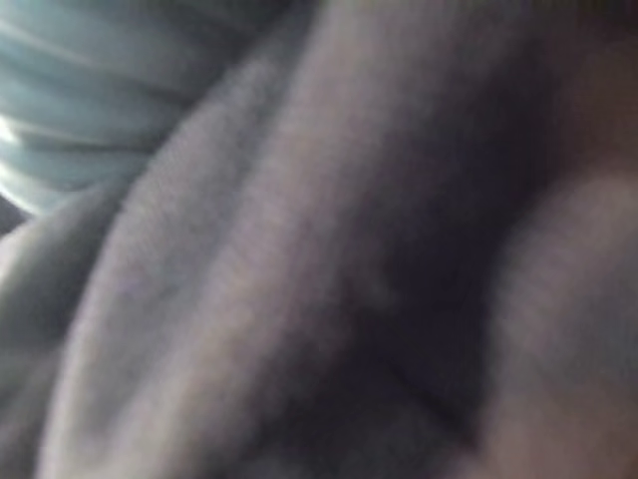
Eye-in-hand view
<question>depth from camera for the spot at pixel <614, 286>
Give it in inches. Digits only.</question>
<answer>2.8</answer>
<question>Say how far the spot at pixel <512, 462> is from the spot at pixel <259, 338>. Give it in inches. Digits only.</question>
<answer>2.5</answer>
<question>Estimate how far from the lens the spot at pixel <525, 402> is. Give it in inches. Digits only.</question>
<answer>2.9</answer>
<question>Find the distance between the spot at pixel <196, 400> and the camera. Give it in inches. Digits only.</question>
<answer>3.2</answer>
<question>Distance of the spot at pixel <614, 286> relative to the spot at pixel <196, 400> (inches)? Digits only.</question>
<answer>4.1</answer>
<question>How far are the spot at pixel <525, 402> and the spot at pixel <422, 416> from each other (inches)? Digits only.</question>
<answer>0.9</answer>
